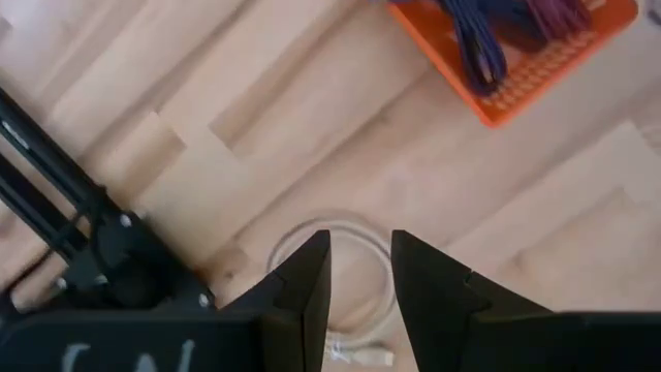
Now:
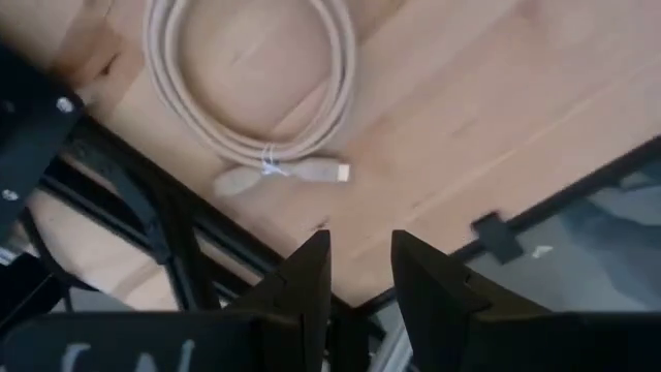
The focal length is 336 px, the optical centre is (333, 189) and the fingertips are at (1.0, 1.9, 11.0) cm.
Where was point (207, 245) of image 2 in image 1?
out of view
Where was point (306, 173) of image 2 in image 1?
[362, 358]
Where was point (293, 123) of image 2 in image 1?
[354, 320]
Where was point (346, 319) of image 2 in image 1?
out of view
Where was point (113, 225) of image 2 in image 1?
out of view
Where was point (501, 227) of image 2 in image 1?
out of view
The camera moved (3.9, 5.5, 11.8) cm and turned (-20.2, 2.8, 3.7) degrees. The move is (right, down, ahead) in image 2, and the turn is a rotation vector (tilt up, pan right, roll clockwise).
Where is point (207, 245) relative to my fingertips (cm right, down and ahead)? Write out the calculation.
Same point in image 1: out of view, so can't triangulate
Depth by eye ≈ 30.0 cm
Right of the camera = (x - centre x) × depth / focal length = (207 - 333) × 30.0 / 336 = -11.2 cm
Down from the camera = (y - centre y) × depth / focal length = (245 - 189) × 30.0 / 336 = 5.0 cm
Offset = (right, down, depth) - fingertips = (-11.2, 5.0, 30.0) - (1.0, 1.9, 11.0) = (-12.2, 3.1, 19.0) cm
Between the fingers? no
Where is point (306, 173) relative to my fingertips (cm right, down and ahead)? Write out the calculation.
Same point in image 1: (362, 358)
Lens distortion: small
Corrected for the turn = (362, 358) rotated by (20.2, -2.8, -3.7) degrees = (349, 226)
Parallax in y = 226 - 173 = 53 px
Pixels from centre = 226 - 189 = 37 px
Depth = (focal length × move down - pixels from centre × move ahead) / parallax = (336 × 5.5 - 37 × 11.8) / 53 = (1848 - 436.6) / 53 = 1411.4 / 53 = 26.6 cm
Right of the camera = (x - centre x) × depth / focal length = (306 - 333) × 26.6 / 336 = -2.1 cm
Down from the camera = (y - centre y) × depth / focal length = (173 - 189) × 26.6 / 336 = -1.3 cm
Offset = (right, down, depth) - fingertips = (-2.1, -1.3, 26.6) - (1.0, 1.9, 11.0) = (-3.1, -3.2, 15.6) cm
Between the fingers? no
